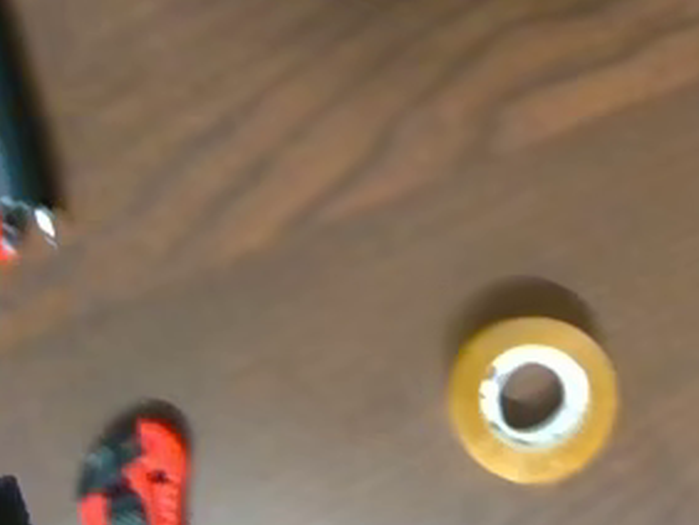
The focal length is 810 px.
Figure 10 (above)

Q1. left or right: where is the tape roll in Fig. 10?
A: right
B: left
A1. A

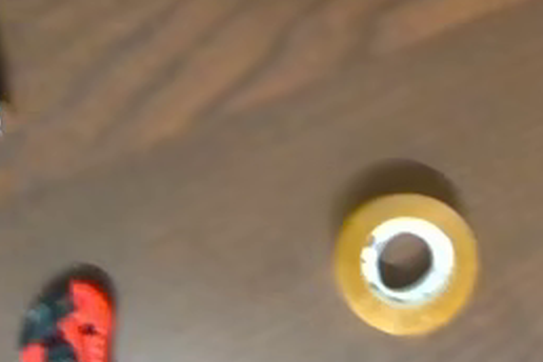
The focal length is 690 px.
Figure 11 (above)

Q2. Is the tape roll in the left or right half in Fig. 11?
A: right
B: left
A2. A

